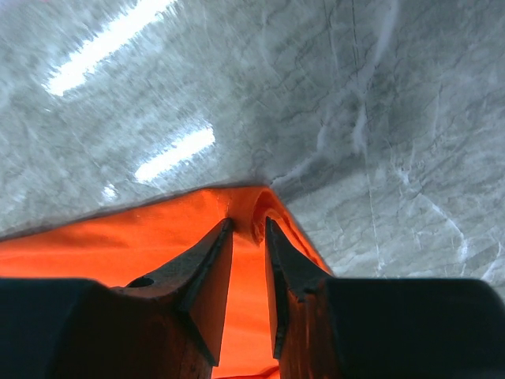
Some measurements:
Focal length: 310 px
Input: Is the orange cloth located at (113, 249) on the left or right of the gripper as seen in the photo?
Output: Left
